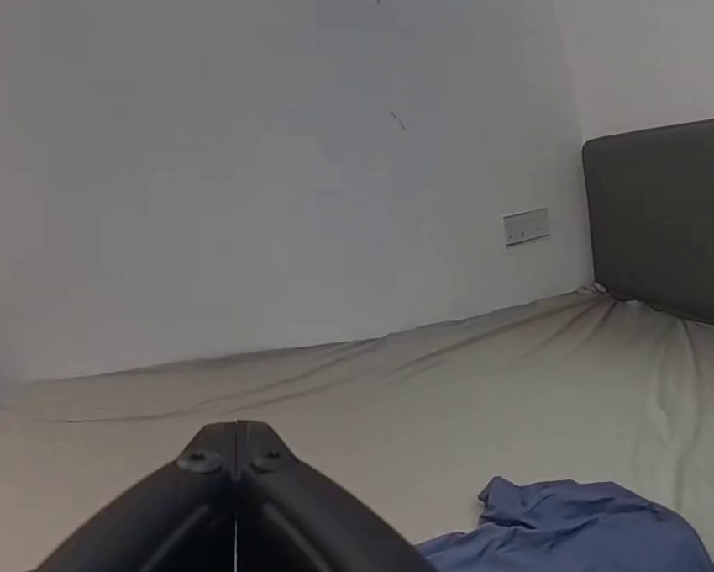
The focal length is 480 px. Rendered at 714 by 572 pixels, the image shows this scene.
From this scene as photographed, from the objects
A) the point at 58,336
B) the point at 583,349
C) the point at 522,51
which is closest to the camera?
the point at 583,349

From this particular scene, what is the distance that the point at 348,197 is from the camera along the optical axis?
1425 millimetres

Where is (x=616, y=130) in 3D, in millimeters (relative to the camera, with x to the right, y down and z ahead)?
(869, -455, 1380)

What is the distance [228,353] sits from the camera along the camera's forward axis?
4.714 ft

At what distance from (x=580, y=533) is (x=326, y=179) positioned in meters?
1.132

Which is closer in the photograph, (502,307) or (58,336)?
(58,336)

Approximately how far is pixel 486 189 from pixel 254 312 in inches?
32.86

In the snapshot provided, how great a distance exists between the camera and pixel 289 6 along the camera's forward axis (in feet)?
4.213

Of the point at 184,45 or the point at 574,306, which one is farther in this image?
the point at 574,306

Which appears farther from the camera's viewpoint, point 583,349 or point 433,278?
point 433,278

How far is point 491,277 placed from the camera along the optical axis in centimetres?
156.7

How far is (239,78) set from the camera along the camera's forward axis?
1294 millimetres

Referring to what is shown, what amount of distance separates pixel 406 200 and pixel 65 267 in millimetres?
1090

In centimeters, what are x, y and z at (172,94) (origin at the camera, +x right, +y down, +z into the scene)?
(-53.5, -56.9, 126.0)

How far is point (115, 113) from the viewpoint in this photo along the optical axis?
123.2cm

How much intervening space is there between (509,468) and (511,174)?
1.030 m

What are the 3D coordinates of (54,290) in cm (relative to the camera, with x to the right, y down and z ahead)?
(-94.0, 3.8, 128.9)

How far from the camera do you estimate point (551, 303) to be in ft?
5.080

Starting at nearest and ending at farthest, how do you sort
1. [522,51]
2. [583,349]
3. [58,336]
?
[583,349], [58,336], [522,51]

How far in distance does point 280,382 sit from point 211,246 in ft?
1.509

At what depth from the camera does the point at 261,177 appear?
53.61 inches

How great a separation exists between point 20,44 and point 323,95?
1014 mm

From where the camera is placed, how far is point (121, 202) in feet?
4.219
